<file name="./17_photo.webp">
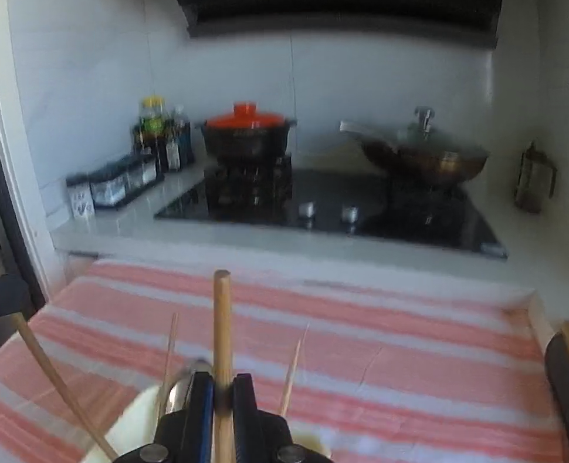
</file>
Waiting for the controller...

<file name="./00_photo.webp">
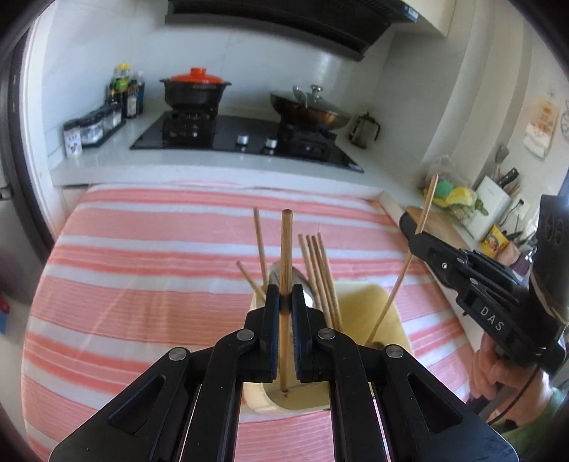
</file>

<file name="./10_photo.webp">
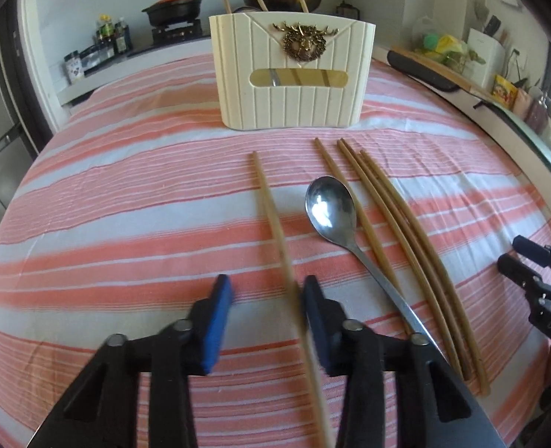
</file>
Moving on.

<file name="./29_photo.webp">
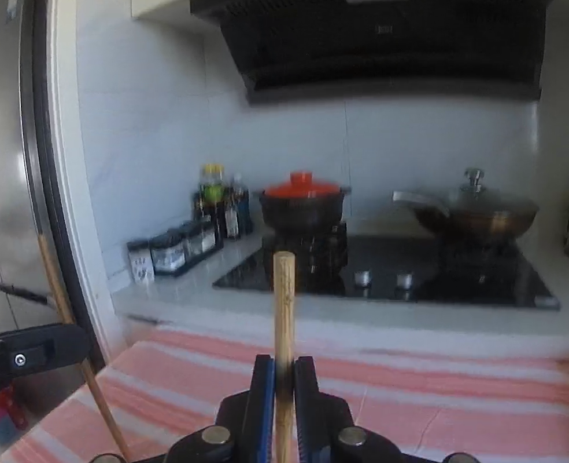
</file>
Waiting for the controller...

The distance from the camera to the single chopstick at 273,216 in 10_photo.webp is 15.4 centimeters.
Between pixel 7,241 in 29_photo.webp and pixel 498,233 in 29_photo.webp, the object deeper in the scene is pixel 7,241 in 29_photo.webp.
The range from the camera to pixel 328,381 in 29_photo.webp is 52.0 centimeters.
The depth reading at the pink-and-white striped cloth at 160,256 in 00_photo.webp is 32.9 centimeters.
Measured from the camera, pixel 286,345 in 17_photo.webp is 49.0 centimeters away.
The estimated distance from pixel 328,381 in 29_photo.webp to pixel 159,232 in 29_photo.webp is 67.2 centimeters.
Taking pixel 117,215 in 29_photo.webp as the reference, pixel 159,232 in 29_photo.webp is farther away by 15.5 centimeters.
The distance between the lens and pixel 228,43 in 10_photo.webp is 14.9 centimeters.
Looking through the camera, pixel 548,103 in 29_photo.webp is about 81.6 centimeters away.
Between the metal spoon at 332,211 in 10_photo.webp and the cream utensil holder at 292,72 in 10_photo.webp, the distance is 14.0 centimeters.
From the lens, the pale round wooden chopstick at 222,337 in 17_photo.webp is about 12.6 centimeters away.
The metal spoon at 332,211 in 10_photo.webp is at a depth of 13.8 centimeters.
